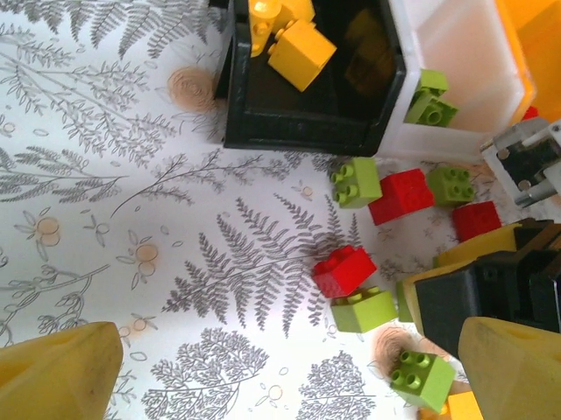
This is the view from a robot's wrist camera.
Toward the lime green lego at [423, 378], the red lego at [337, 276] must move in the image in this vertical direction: down.
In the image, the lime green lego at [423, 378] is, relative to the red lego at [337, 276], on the right.
